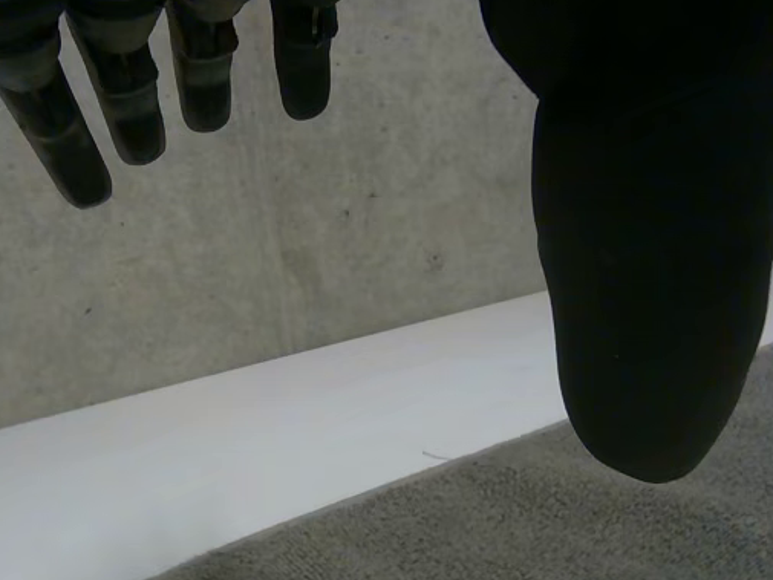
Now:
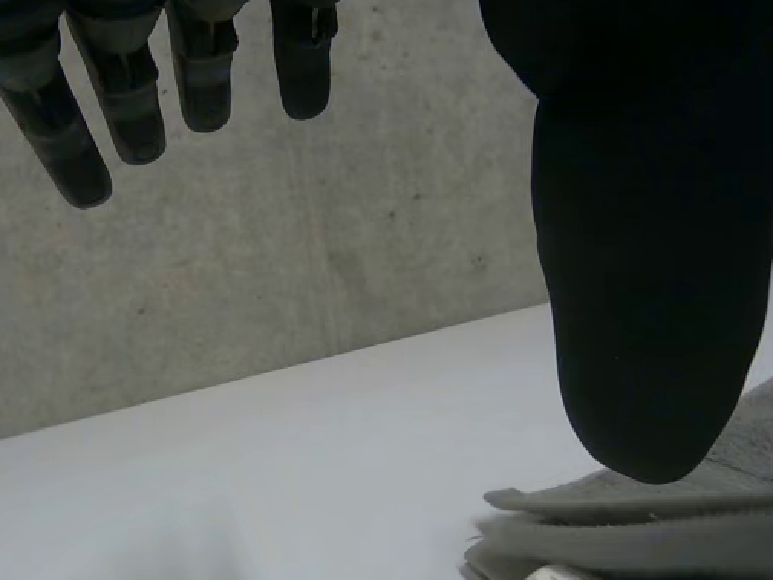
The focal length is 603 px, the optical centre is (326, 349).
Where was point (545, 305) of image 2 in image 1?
[501, 304]
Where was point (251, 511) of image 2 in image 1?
[191, 517]
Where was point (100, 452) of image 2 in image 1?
[41, 456]
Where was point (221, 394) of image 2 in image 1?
[171, 395]
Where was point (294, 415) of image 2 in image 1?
[243, 416]
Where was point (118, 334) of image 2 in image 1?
[63, 334]
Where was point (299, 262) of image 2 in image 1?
[252, 260]
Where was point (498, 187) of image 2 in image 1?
[453, 186]
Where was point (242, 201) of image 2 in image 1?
[193, 197]
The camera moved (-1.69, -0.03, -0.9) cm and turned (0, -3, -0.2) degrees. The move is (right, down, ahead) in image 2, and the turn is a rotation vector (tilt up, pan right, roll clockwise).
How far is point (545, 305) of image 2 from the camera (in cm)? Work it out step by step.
Same point in image 1: (501, 304)
Lens distortion: small
Corrected for the turn = (501, 304) rotated by (0, 3, 0.2) degrees = (536, 304)
Disparity in x = 536 − 545 = -9 px, too small to triangulate
Depth by eye ≈ 80.8 cm
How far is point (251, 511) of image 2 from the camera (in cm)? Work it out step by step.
Same point in image 1: (191, 517)
Lens distortion: small
Corrected for the turn = (191, 517) rotated by (0, 3, 0.2) degrees = (223, 515)
Disparity in x = 223 − 251 = -28 px
Pixels from centre = 223 − 326 = -103 px
Depth = (focal length × move right − pixels from centre × move ahead) / disparity = (603 × (-1.69) − (-103) × (-0.9)) / (-28) = (-1019.07 − 92.7) / (-28) = -1111.77 / (-28) = 39.7 cm
